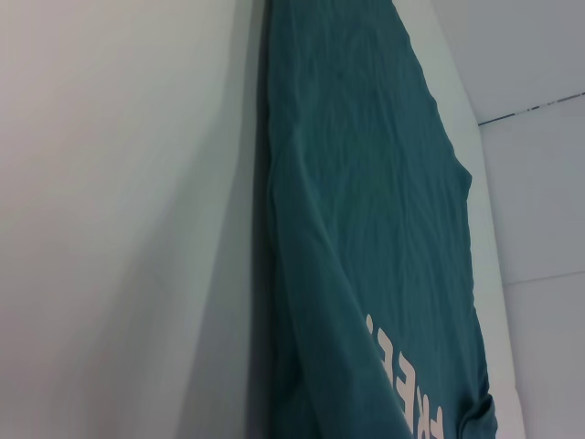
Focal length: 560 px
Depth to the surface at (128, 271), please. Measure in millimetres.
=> 191mm
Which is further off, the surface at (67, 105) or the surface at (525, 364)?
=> the surface at (525, 364)
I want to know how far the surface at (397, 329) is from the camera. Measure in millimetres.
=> 419mm
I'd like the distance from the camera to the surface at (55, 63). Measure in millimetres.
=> 183mm
